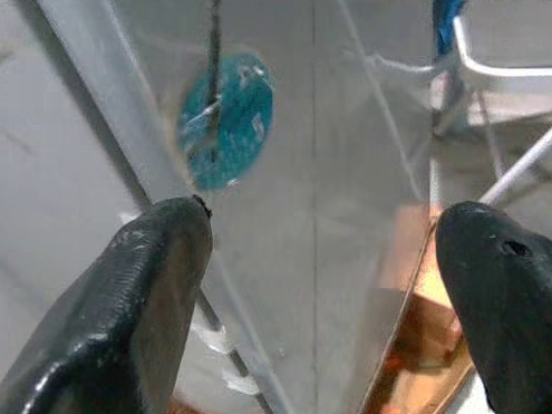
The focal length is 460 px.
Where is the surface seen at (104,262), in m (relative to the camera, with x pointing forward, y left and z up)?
(0.070, 0.026, -0.009)

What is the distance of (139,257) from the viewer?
0.07m

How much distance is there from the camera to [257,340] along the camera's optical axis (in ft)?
1.05

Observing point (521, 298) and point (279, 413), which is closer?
point (521, 298)

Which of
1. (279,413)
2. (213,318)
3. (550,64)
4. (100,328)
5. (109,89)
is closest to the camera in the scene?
(100,328)

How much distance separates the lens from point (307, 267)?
0.36 metres

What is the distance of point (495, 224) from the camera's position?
0.266ft

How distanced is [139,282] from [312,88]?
251 mm

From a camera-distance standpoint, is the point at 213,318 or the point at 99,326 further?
the point at 213,318

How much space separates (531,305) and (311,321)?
1.137ft

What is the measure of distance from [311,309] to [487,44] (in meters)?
0.71

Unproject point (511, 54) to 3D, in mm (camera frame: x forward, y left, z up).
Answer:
(815, -434, 282)

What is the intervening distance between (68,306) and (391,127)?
0.47 metres

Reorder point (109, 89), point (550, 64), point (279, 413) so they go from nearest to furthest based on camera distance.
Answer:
point (109, 89), point (279, 413), point (550, 64)

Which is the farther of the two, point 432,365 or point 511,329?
point 432,365

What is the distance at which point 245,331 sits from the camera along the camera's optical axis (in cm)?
31.1

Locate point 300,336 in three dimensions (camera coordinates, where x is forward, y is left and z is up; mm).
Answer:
(386, -21, -109)

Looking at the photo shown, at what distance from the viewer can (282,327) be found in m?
0.35

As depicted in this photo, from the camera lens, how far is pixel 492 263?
0.249ft

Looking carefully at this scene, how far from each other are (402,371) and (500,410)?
0.83 meters

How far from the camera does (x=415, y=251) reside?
73.6 cm

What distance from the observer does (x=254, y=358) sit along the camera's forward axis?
1.108 feet

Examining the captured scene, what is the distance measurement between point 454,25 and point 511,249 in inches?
38.01
